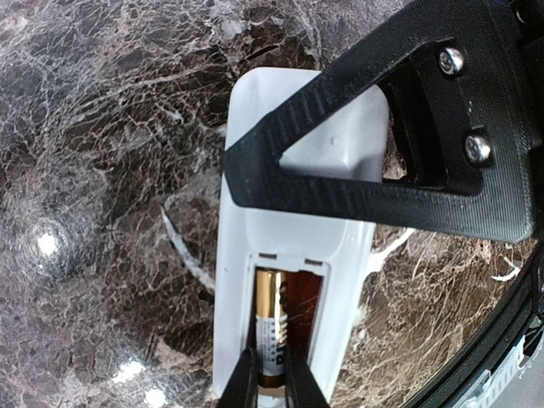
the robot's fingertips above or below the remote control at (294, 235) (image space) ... below
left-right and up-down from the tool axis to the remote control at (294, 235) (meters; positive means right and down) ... (0.006, -0.046)
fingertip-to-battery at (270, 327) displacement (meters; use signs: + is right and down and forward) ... (-0.001, -0.019, -0.001)
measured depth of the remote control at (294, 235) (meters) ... 0.081
